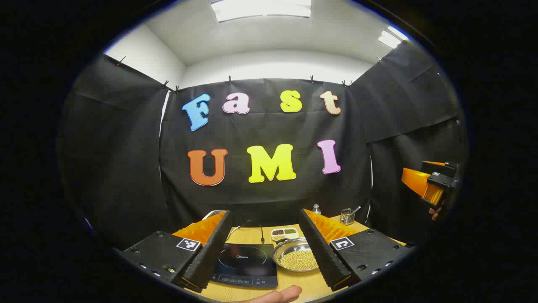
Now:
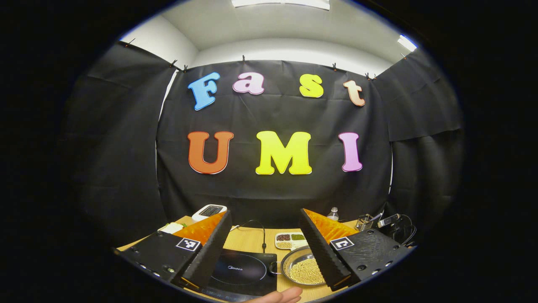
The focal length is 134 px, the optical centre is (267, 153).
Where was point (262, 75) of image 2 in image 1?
[247, 94]
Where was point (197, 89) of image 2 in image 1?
[191, 110]
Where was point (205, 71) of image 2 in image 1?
[196, 92]
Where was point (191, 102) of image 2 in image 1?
[187, 123]
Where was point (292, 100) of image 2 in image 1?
[274, 116]
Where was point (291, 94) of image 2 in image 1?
[273, 110]
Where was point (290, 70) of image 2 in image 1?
[271, 88]
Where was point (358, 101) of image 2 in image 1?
[334, 110]
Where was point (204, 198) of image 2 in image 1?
[207, 206]
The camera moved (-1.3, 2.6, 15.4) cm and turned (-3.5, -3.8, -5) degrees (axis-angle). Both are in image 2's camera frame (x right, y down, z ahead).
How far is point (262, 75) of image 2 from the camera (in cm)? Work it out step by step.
Match in image 1: (247, 94)
Lens distortion: too large to triangulate
Estimated depth ~ 83.2 cm
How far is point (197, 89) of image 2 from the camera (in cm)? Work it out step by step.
Match in image 1: (191, 110)
Lens distortion: too large to triangulate
Estimated depth ~ 80.2 cm
